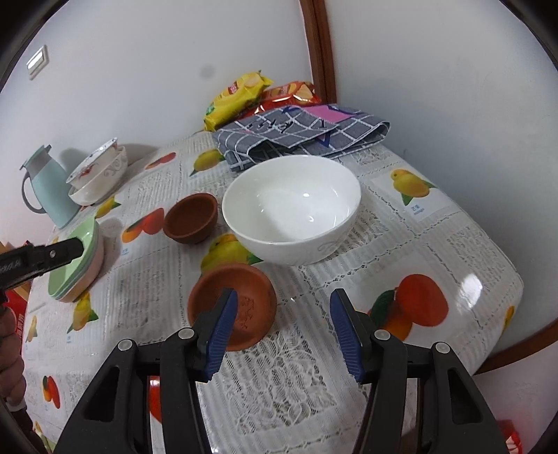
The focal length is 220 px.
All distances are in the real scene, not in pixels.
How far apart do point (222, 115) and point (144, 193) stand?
0.24 metres

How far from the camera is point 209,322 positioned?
0.08 meters

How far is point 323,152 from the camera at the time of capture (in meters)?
0.29

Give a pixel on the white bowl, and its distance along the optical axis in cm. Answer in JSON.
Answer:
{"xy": [293, 209], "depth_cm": 24.2}

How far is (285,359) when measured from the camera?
148 millimetres

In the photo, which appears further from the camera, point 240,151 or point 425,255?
point 240,151

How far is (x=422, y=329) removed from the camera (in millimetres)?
136

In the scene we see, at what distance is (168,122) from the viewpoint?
0.48 meters

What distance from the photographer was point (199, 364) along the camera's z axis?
2.37 inches

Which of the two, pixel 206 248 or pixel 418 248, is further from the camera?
pixel 206 248

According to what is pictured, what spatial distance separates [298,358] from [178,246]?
18.8 cm

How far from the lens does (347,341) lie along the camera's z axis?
0.08 metres

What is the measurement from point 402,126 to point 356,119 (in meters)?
0.17

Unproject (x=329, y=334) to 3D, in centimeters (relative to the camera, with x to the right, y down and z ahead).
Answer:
(3.6, 7.6, 15.5)

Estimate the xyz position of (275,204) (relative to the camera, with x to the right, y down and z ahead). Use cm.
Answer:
(-0.9, -3.8, 23.9)

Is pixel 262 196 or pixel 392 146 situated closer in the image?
pixel 262 196

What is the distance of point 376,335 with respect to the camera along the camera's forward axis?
0.227 feet

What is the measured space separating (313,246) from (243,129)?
297 mm
